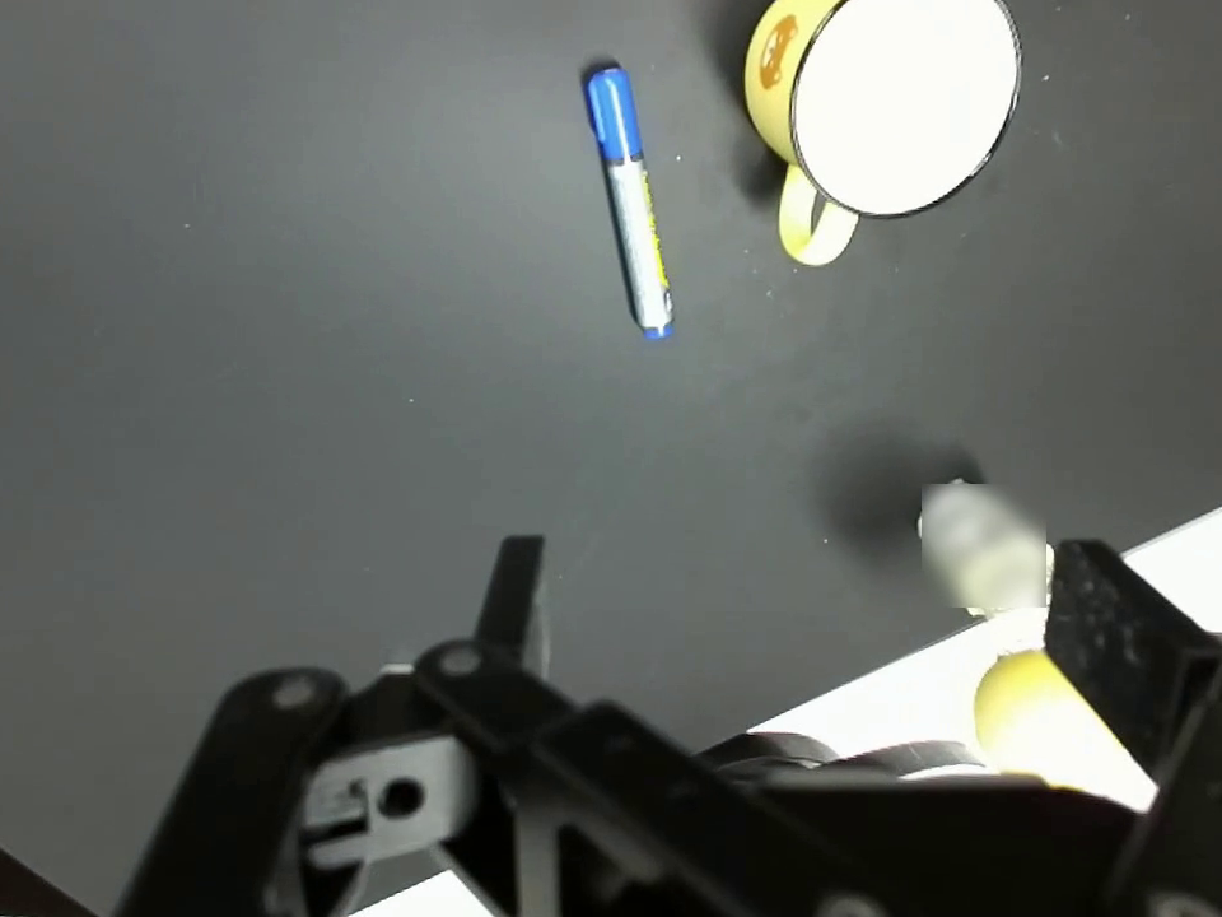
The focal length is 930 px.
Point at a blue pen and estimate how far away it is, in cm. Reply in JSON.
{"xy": [609, 84], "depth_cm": 41.6}
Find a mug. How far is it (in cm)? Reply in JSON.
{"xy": [881, 78], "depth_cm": 36.4}
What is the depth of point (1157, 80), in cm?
47.9
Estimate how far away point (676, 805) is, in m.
0.08
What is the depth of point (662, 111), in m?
0.44
